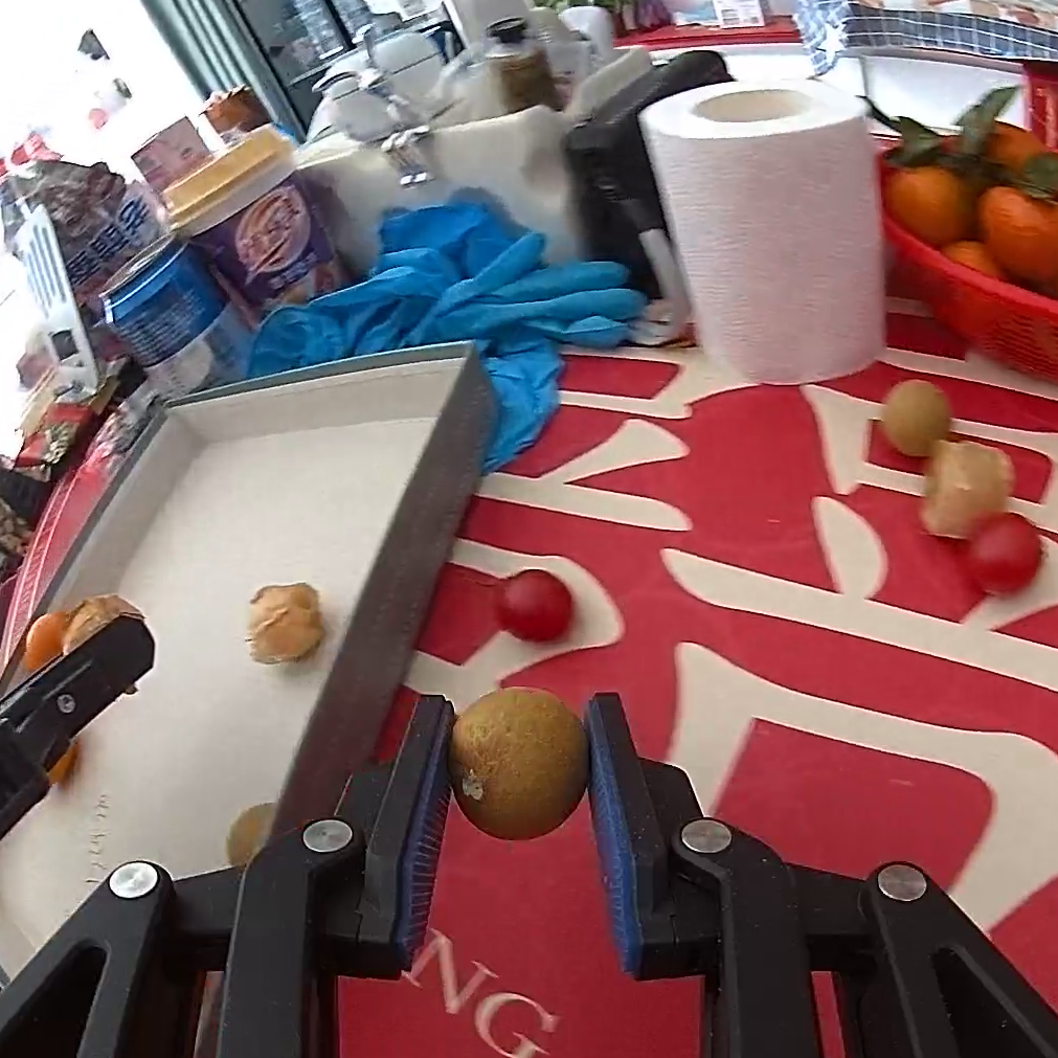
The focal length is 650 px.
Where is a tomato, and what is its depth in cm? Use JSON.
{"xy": [532, 604], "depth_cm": 18.2}
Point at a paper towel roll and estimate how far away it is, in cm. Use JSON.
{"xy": [775, 230], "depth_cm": 17.5}
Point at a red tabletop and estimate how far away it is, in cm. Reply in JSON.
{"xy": [828, 670], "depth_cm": 15.6}
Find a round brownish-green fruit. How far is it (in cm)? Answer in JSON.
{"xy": [519, 764], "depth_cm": 9.9}
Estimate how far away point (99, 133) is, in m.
2.242
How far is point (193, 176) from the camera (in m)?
0.262
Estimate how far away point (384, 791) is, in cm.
8.9
